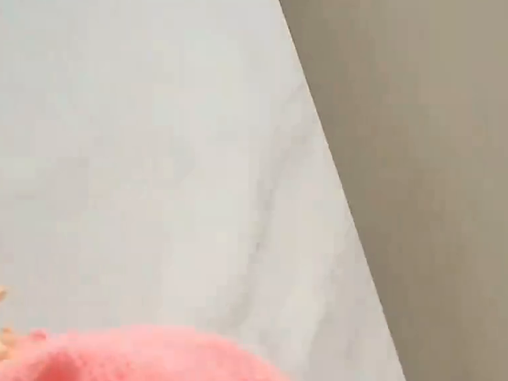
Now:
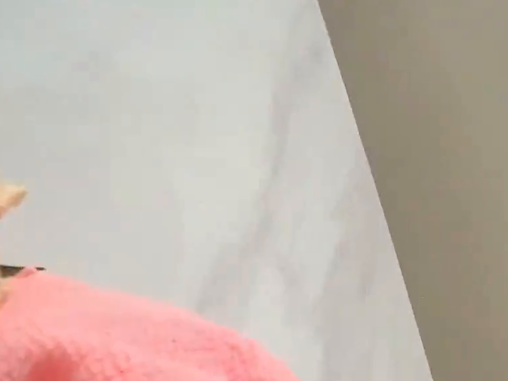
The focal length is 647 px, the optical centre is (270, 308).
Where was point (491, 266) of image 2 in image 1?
[483, 330]
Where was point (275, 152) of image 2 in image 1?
[259, 229]
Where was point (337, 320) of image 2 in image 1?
out of view
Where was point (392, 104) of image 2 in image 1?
[384, 176]
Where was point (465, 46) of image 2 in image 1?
[452, 121]
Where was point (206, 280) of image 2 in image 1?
hidden
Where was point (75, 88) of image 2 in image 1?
[66, 185]
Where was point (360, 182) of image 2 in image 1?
[349, 253]
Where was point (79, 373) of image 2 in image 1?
moved
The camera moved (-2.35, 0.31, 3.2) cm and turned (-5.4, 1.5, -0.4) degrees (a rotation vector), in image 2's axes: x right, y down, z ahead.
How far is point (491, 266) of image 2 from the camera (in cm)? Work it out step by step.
In image 1: (483, 330)
Lens distortion: small
Without the rotation = (483, 330) rotated by (5.4, -1.5, 0.4) degrees = (465, 270)
Disparity in x = 465 - 491 = -26 px
Pixels from centre = 465 - 270 = 195 px
Depth = (focal length * move right - pixels from centre * move ahead) / disparity = (647 * (-2.35) - 195 * 3.2) / (-26) = (-1520.45 - 624) / (-26) = -2144.45 / (-26) = 82.5 cm
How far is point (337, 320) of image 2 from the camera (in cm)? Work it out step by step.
In image 1: out of view, so can't triangulate
Estimated depth ≈ 48.0 cm
